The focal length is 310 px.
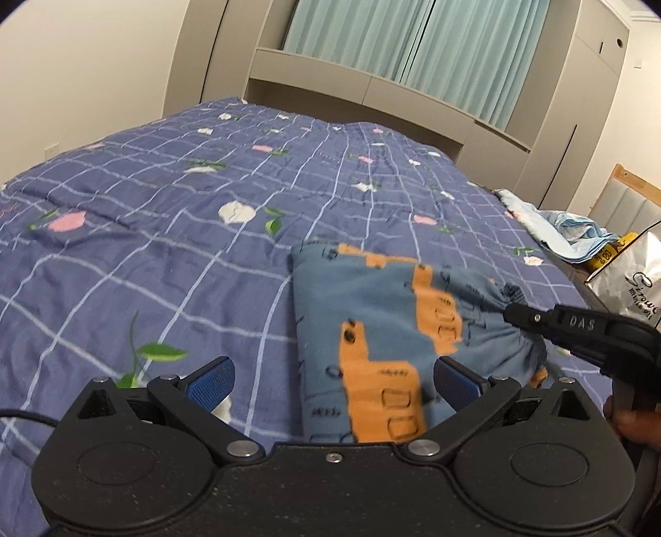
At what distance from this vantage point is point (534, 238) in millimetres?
838

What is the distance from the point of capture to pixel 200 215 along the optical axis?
0.300 metres

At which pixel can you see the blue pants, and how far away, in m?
(384, 331), 0.194 m

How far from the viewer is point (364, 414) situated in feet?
0.501

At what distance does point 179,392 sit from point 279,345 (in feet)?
0.392

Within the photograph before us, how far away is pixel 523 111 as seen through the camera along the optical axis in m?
1.708

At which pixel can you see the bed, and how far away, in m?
(165,231), 0.264 m

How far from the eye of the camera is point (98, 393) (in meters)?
0.072

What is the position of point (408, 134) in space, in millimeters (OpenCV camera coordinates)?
(461, -948, 1734)

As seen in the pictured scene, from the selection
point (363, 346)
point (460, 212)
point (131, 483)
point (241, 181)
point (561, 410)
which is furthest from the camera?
point (460, 212)

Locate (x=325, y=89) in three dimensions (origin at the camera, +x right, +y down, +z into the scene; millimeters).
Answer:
(-55, -1141, 1531)

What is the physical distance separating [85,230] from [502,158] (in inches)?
83.37

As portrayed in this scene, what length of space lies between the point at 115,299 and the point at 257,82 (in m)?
1.918

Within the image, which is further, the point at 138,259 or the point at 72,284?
the point at 138,259

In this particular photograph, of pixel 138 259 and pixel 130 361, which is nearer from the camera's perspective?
pixel 130 361

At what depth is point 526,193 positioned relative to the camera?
5.872 ft

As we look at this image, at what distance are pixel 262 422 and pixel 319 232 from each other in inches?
9.41

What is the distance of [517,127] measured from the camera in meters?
1.786

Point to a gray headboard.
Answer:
(631, 197)

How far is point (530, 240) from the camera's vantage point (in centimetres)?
56.8
